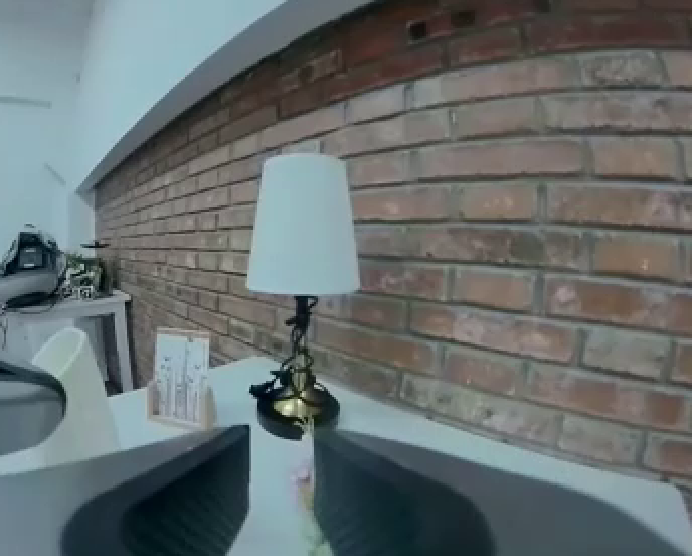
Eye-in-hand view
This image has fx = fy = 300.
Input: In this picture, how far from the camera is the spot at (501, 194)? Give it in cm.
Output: 39.9cm
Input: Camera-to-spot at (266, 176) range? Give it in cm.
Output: 37.5cm
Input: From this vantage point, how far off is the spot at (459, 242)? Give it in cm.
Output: 43.6cm
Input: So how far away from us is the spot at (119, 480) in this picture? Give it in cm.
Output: 4.9cm
